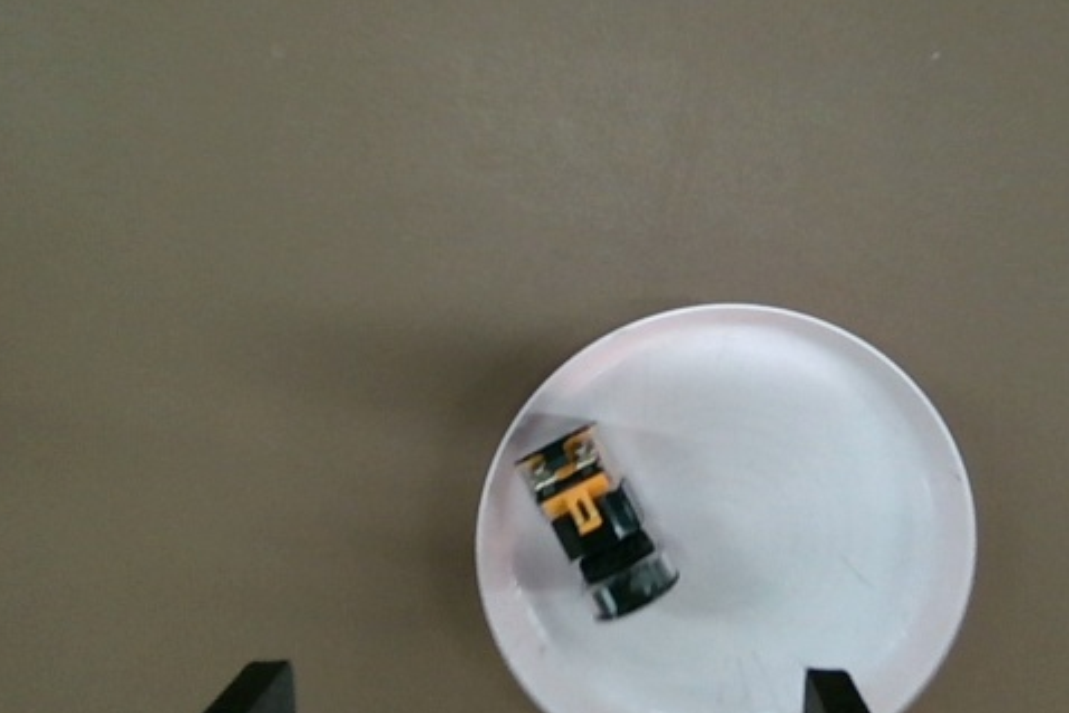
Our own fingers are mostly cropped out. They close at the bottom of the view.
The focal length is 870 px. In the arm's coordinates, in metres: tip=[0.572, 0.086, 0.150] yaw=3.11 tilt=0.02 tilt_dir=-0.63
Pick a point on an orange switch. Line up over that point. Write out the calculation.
Orange switch: at (602, 521)
Spot straight below the gripper: (587, 497)
Gap right in the picture ≈ 0.005 m
Gap up in the picture ≈ -0.010 m
Picture right, in the arm's axes = (cos(yaw), sin(yaw)) = (cos(3.11), sin(3.11)) = (-1.000, 0.032)
Picture up, in the arm's axes = (-sin(yaw), cos(yaw)) = (-0.032, -1.000)
Move = gap right * picture right + gap up * picture up = 0.005 * (-1.000, 0.032) + (-0.010) * (-0.032, -1.000) = (-0.005, 0.010) m
New position = tip + move = (0.572, 0.086) + (-0.005, 0.010) = (0.567, 0.096) m
Distance to move = sqrt((-0.005)^2 + 0.010^2) = 0.011 m
Lined up before the move (within 0.02 m)? 0.011 < 0.02, so yes
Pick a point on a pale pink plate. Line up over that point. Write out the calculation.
Pale pink plate: at (810, 530)
Spot straight below the gripper: (587, 497)
Gap right in the picture ≈ 0.083 m
Gap up in the picture ≈ -0.017 m
Picture right, in the arm's axes = (cos(yaw), sin(yaw)) = (cos(3.11), sin(3.11)) = (-1.000, 0.032)
Picture up, in the arm's axes = (-sin(yaw), cos(yaw)) = (-0.032, -1.000)
Move = gap right * picture right + gap up * picture up = 0.083 * (-1.000, 0.032) + (-0.017) * (-0.032, -1.000) = (-0.082, 0.020) m
New position = tip + move = (0.572, 0.086) + (-0.082, 0.020) = (0.490, 0.106) m
Distance to move = sqrt((-0.082)^2 + 0.020^2) = 0.084 m
Lined up before the move (within 0.02 m)? 0.084 >= 0.02, so no
